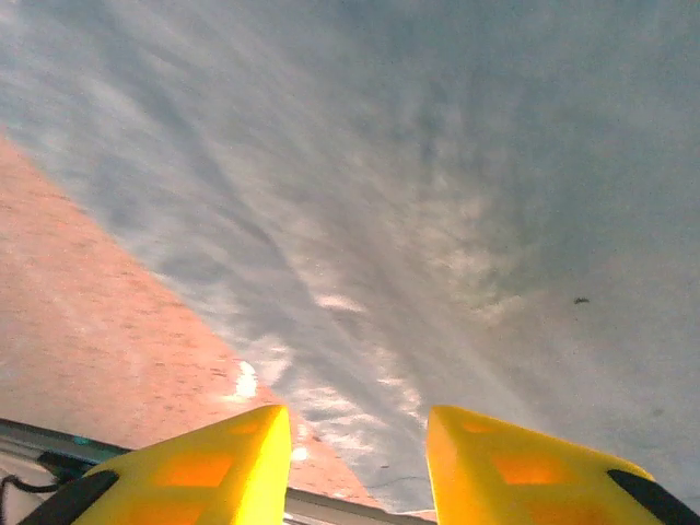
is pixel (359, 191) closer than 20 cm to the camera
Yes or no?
Yes.
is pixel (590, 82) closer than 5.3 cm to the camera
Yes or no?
No.
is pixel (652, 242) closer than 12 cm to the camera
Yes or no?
Yes.
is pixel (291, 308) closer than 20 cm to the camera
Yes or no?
Yes.
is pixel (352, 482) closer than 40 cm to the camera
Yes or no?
Yes.
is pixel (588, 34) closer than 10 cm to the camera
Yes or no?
Yes.
